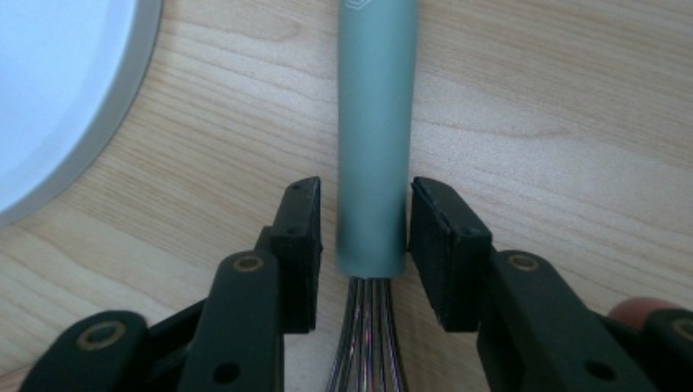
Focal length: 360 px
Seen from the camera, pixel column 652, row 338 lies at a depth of 6 centimeters.
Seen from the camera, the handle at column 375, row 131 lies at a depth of 9 centimeters.
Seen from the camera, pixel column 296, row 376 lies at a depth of 13 centimeters.
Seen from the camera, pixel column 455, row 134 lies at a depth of 12 centimeters.
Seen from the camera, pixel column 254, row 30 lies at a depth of 13 centimeters.
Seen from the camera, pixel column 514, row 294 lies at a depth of 6 centimeters.
